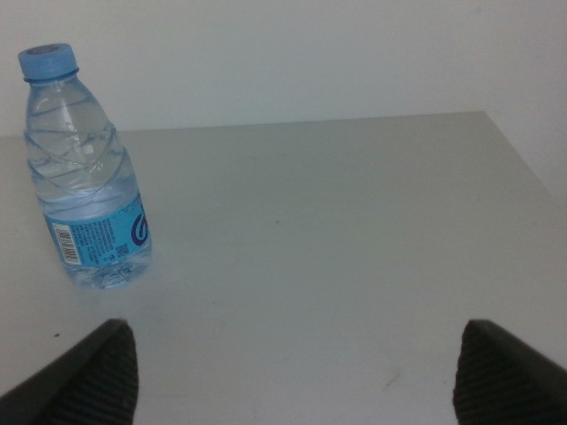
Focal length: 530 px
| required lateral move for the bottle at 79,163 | Left. |
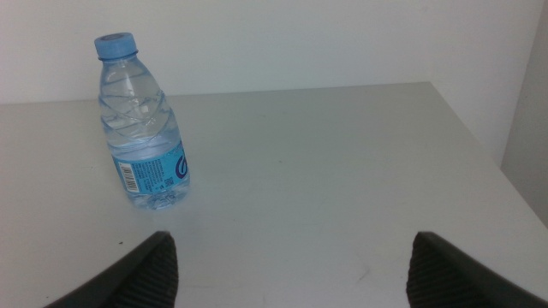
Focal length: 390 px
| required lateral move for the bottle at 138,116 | Left. |
